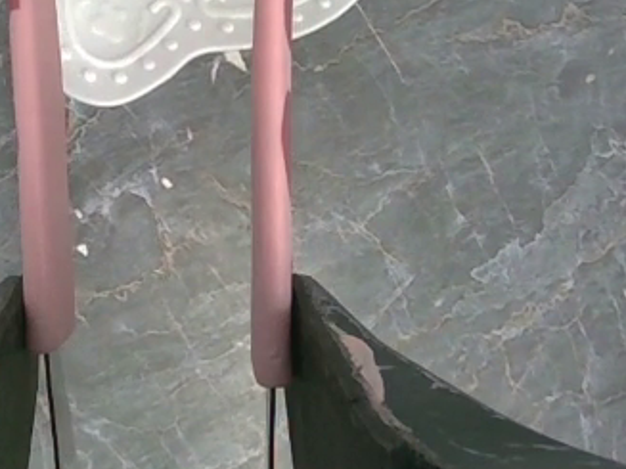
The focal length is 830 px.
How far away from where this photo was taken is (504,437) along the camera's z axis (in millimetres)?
86

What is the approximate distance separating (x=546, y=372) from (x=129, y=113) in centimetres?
16.3

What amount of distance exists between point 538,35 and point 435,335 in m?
0.103

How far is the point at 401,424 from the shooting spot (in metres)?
0.087

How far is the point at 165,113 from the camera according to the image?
239 mm

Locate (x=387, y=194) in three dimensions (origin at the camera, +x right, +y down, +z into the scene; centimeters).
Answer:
(2.2, -1.3, 26.7)

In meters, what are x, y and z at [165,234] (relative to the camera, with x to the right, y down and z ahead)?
(-0.044, 0.000, 0.242)

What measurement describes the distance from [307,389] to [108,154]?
0.134 meters

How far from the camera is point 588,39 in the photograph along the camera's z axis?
28.9 centimetres

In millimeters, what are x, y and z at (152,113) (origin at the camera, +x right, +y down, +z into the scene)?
(-47, -35, 238)

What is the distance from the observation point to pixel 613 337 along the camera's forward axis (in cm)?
30.2

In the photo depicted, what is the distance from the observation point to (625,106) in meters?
0.296

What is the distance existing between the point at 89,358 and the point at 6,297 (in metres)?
0.116

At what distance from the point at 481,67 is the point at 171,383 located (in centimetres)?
14.0

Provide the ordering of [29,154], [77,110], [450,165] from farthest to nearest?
[450,165] > [77,110] > [29,154]

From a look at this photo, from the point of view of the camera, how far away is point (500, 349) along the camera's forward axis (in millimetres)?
287

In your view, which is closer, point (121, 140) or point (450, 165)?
point (121, 140)

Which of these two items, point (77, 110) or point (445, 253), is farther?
point (445, 253)

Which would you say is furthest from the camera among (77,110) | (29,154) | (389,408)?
(77,110)

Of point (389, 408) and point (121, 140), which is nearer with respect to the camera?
point (389, 408)

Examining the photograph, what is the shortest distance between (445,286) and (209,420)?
8.7cm

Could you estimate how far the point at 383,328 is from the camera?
0.889 ft

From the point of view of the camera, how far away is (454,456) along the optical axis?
78 millimetres
